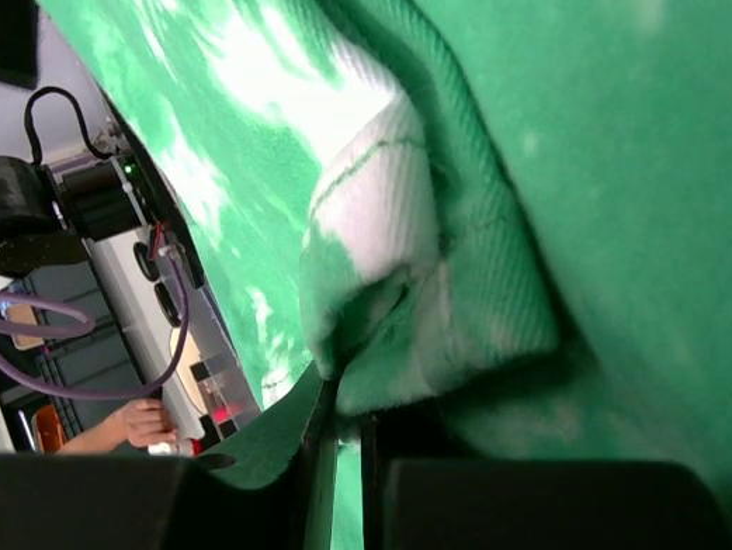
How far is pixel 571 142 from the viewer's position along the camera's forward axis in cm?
6.1

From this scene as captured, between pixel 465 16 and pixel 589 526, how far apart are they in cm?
5.9

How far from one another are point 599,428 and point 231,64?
0.10m

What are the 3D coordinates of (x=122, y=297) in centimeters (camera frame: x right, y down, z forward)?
(-108.9, 10.3, 248.2)

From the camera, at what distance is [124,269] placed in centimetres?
250.6

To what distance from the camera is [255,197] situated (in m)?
0.15

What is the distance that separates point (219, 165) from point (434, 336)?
0.11 metres

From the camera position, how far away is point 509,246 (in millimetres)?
67

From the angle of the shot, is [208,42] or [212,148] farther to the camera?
[212,148]

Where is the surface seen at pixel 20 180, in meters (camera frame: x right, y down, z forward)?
(-0.270, -0.073, 0.436)

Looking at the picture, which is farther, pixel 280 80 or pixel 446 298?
pixel 280 80

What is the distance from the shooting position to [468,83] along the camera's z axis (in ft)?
0.24

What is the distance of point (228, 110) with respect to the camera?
13.6 cm

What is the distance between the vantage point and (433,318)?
0.243ft

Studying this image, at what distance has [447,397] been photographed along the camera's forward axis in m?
0.09

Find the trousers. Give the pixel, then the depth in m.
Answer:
(603, 166), 0.057 m

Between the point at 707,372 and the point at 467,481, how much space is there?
3.8 centimetres

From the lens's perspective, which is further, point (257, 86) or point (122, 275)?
point (122, 275)
